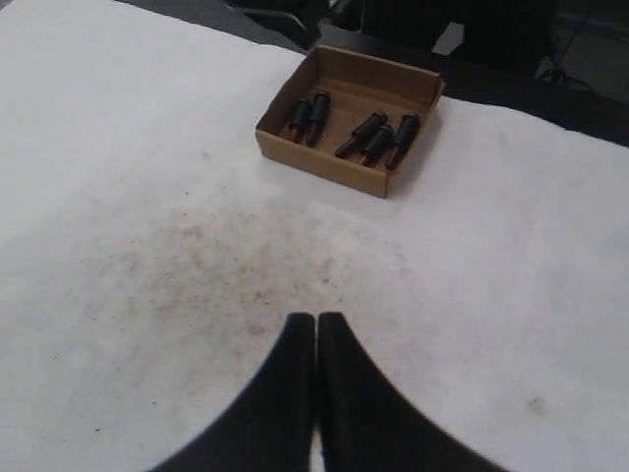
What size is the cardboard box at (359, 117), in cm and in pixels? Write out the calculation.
Actual size ≈ 16.4 cm
Endpoints: (280, 89), (419, 139)
Size in the image = √((419 − 280)² + (139 − 89)²) = 148 px
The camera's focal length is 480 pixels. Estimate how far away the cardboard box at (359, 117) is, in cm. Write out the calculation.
Distance = focal length × actual size ÷ size in the image = 480 × 16.4 ÷ 148 = 53.2 cm
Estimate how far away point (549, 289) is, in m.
0.43
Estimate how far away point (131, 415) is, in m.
0.40
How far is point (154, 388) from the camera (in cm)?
40.7
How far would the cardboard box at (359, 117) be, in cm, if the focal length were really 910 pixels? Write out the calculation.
Distance = focal length × actual size ÷ size in the image = 910 × 16.4 ÷ 148 = 100.8 cm
